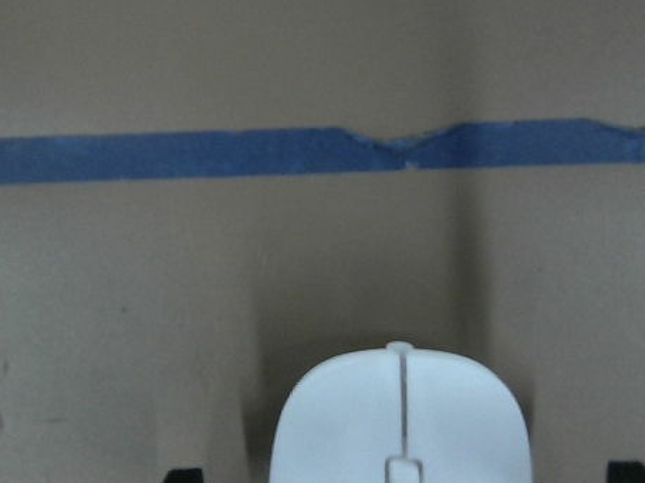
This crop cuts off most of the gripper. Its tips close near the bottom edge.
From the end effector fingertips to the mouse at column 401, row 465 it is 23 mm.
